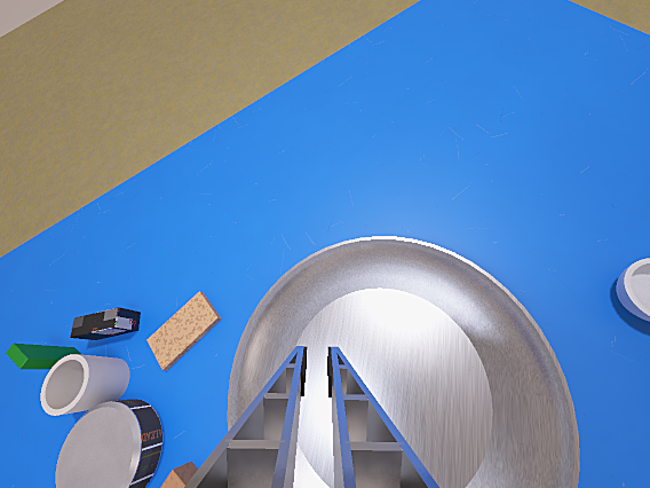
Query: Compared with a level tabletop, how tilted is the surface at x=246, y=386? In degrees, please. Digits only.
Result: 42
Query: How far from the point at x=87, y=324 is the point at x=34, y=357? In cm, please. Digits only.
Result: 5
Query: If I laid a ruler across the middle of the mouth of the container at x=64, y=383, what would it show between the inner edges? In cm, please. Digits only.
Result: 4
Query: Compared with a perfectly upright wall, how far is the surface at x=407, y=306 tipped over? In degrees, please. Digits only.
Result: 90
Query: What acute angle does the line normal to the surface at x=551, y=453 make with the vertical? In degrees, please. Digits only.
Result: 41
